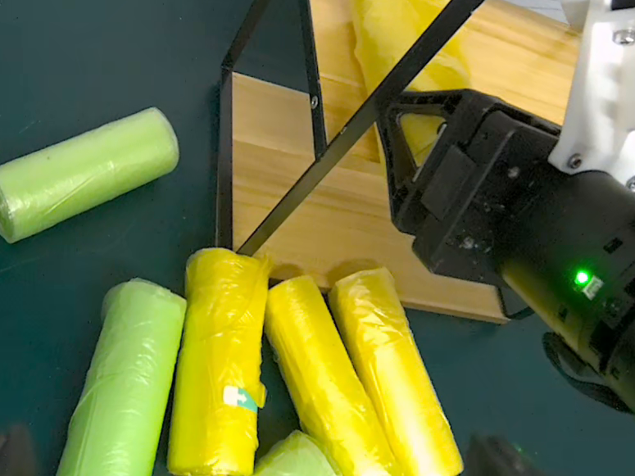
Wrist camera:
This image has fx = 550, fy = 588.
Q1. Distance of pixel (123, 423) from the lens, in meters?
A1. Around 0.32m.

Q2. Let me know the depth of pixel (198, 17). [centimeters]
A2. 54cm.

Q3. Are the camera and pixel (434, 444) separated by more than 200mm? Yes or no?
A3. Yes.

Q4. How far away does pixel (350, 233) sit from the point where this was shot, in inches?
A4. Roughly 20in.

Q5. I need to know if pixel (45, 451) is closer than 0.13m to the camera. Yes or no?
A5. No.

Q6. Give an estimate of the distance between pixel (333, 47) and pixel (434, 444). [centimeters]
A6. Roughly 26cm.

